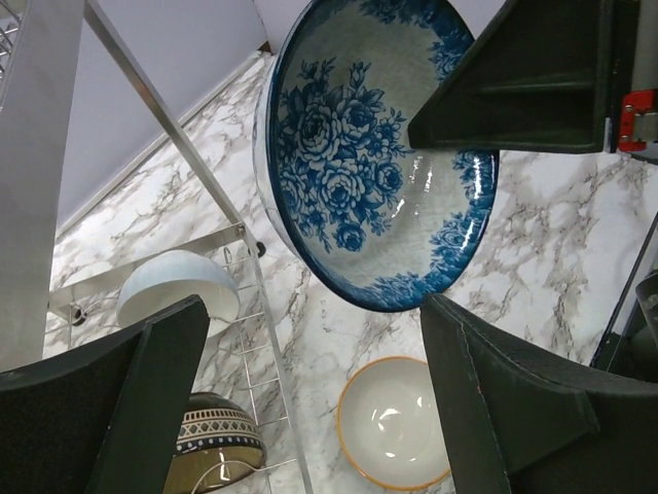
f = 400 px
Moving straight along its axis, the tool tip reaches the level of the white bowl at column 177, row 275 after 14.0 centimeters.
Compared with the fingertips, the white bowl at column 177, row 275 sits off to the side by 13.4 centimeters to the left.
Relative to the gripper, the blue-patterned bowl at column 385, row 218 is on the right.
In the pointing direction, the distance still to close between the jaws and the blue-patterned bowl at column 385, row 218 is 5.4 centimeters.
